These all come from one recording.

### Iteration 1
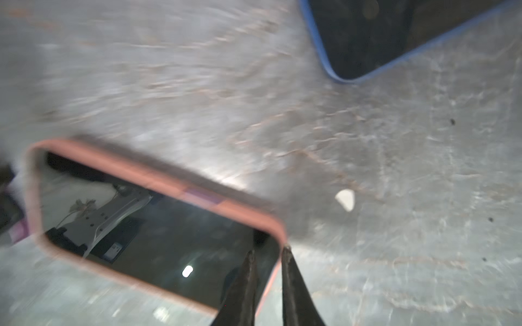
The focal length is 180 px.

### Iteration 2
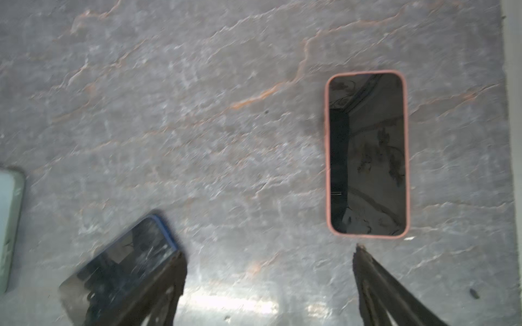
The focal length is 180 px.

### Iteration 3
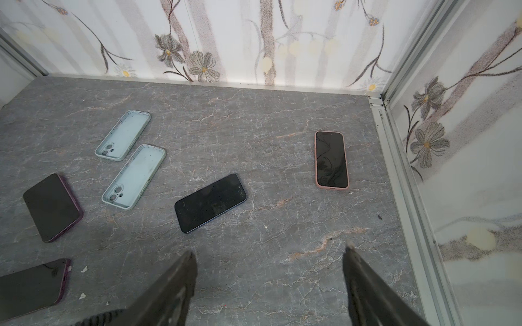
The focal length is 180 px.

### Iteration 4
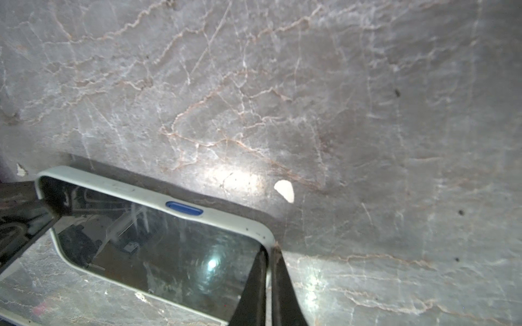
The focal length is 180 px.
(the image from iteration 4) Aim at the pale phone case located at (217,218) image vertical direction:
Up
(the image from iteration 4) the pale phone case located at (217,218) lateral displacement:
Left by 26mm
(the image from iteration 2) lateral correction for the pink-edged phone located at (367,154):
Right
